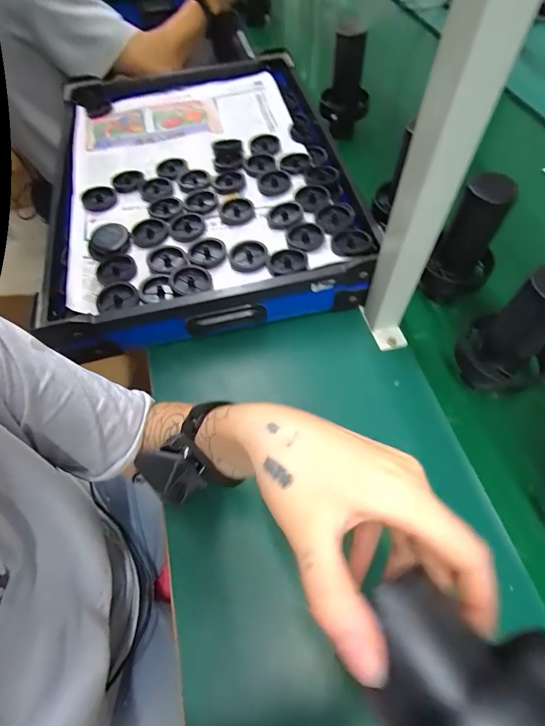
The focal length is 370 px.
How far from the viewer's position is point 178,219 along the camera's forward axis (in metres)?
0.54

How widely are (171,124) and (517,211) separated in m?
0.69

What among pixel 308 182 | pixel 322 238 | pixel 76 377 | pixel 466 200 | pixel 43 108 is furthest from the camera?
pixel 43 108

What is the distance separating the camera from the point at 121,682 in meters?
0.40

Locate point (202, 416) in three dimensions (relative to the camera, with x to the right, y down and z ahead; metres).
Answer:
(-0.054, 0.041, 0.284)

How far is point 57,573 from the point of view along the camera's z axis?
30.4cm

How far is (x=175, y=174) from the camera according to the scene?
588 mm

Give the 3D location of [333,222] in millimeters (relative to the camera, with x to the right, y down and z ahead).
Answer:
(88, -201, 527)

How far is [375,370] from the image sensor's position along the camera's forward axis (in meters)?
0.49

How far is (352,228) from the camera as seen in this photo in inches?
20.02

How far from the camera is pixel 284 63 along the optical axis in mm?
693

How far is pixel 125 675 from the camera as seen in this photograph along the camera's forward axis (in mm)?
406

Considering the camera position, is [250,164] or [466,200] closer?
[466,200]

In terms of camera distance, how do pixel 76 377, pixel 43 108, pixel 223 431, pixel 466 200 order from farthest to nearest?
pixel 43 108, pixel 466 200, pixel 76 377, pixel 223 431

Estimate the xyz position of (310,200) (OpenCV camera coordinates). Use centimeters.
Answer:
(5.6, -24.0, 54.6)

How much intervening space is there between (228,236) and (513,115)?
2.212ft

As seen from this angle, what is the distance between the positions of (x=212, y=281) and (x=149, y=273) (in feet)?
0.28

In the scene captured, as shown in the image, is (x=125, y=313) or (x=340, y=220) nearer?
(x=125, y=313)

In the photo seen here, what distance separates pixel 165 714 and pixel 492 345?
1.824 feet

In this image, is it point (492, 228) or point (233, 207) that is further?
point (233, 207)

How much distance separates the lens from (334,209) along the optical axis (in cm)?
53.1

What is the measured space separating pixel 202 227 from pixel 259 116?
0.985 ft

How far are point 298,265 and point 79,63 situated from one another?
0.59m
